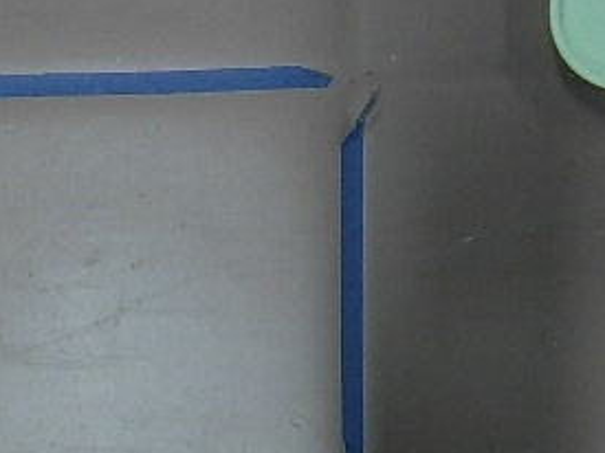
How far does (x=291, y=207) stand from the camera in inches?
18.49

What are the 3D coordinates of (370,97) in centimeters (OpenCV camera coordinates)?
(3.0, -5.7, 46.7)

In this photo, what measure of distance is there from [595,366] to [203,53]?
0.752ft

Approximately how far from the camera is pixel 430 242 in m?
0.471

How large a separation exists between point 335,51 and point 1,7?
0.499ft

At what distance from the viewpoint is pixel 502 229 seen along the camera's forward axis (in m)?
0.470

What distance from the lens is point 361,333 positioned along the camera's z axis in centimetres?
47.3

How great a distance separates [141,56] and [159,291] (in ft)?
0.352

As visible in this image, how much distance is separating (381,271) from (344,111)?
75mm

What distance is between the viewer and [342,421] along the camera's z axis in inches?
18.71

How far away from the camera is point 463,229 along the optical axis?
0.470 metres

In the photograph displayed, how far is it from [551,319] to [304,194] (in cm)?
12.7

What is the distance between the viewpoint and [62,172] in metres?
0.469

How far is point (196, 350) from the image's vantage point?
0.473 m

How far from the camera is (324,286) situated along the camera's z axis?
1.547 ft

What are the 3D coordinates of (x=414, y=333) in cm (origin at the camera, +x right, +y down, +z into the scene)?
(5.2, 5.0, 47.3)

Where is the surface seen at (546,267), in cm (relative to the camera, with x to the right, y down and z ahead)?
(11.1, 1.9, 47.1)

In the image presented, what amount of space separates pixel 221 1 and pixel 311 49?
46 mm
